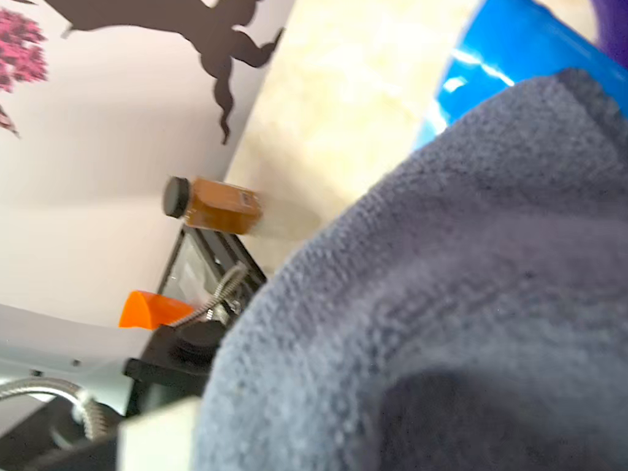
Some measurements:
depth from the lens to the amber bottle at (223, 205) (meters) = 0.470
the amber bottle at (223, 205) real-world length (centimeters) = 11.2
